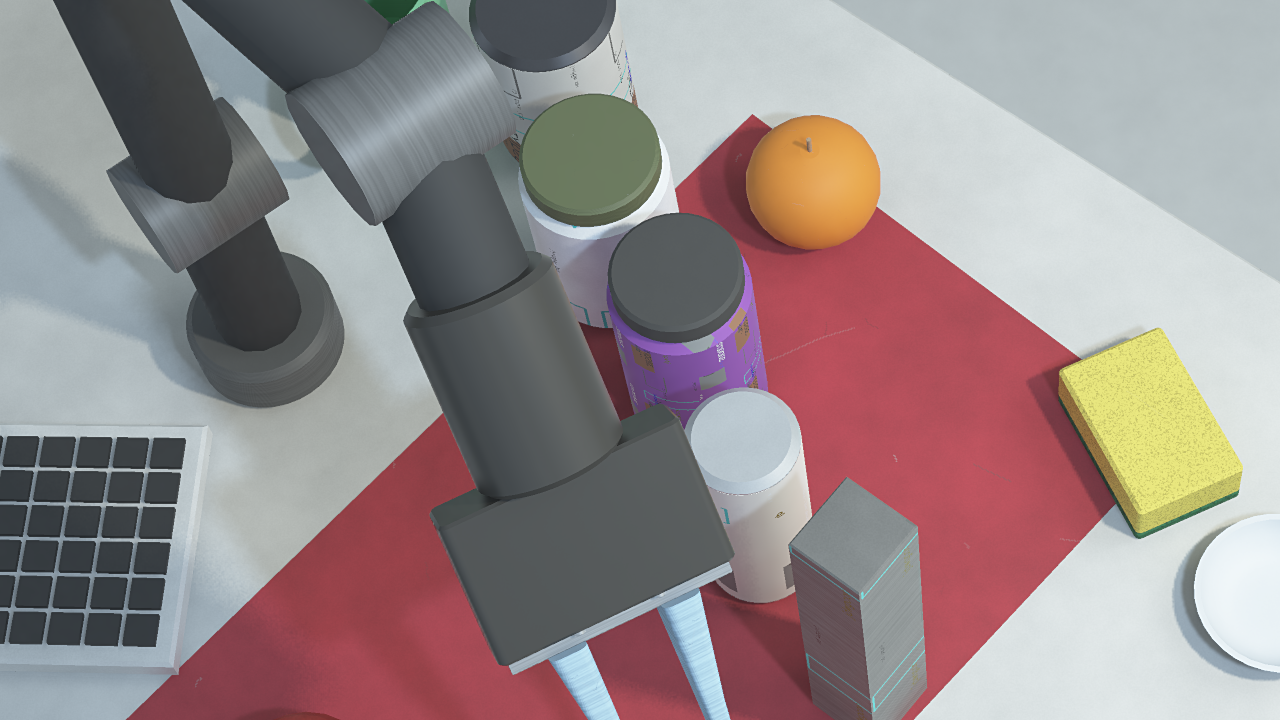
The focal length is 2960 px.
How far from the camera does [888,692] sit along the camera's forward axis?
52.99 inches

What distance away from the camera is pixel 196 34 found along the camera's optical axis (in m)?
1.617

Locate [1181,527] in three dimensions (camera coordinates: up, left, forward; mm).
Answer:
(-80, -260, 1423)

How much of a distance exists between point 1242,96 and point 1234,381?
1.138m

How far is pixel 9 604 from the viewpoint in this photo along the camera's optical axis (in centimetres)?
145.2

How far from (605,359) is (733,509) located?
7.56 inches

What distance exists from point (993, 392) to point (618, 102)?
23.5 centimetres

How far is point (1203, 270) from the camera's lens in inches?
58.46

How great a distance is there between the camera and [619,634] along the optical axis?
4.686ft

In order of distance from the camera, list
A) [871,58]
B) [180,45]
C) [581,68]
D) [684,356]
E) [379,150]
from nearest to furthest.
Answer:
[379,150] < [180,45] < [684,356] < [581,68] < [871,58]

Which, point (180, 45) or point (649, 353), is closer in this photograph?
point (180, 45)

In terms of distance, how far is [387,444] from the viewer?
1489 mm

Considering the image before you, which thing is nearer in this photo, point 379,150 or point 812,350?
point 379,150

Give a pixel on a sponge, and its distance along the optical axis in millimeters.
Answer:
(1149,433), 1412 millimeters

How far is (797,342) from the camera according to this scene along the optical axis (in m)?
1.490

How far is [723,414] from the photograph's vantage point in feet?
4.352

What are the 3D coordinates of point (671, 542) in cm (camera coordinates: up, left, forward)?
(-7.0, -1.2, 113.1)

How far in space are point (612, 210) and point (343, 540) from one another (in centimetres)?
21.8
